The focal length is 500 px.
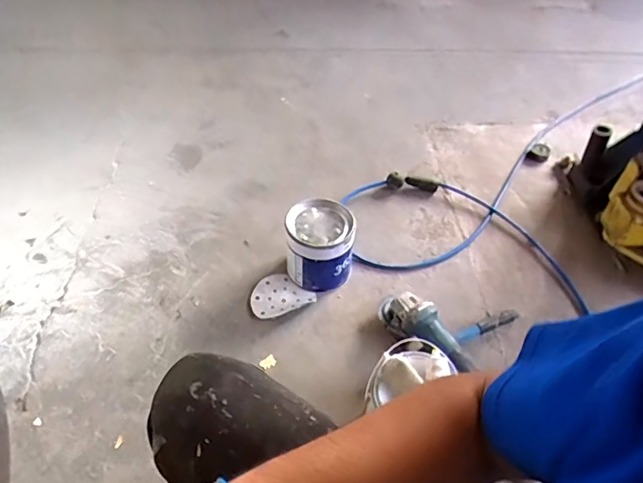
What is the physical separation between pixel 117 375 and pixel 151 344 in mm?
87

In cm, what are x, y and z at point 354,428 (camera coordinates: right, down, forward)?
(2.3, 13.1, 34.8)

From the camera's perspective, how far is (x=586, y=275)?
122.1cm

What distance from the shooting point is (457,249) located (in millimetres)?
1226

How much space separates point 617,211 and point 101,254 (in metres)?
1.266

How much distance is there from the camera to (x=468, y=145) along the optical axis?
69.09 inches

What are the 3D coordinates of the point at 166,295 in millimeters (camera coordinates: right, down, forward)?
(-349, 122, 1113)

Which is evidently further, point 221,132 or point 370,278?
point 221,132

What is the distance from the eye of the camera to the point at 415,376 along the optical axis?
0.801 metres

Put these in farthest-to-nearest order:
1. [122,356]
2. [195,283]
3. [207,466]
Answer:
1. [195,283]
2. [122,356]
3. [207,466]

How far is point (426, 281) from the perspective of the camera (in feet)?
3.775

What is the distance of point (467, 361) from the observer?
0.956m

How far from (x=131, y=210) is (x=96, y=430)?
620 mm

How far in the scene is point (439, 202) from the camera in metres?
1.400

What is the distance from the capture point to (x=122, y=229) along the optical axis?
4.198 feet

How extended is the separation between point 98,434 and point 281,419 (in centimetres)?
60.6

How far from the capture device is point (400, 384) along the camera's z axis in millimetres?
805

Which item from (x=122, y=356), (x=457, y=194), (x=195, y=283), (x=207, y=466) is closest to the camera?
(x=207, y=466)

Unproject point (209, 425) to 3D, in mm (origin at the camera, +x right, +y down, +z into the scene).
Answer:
(-99, 163, 438)

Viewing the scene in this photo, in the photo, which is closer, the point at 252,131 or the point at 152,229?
the point at 152,229

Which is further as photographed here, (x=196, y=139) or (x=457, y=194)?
(x=196, y=139)

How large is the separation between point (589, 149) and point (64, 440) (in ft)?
5.131

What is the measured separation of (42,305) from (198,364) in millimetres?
802
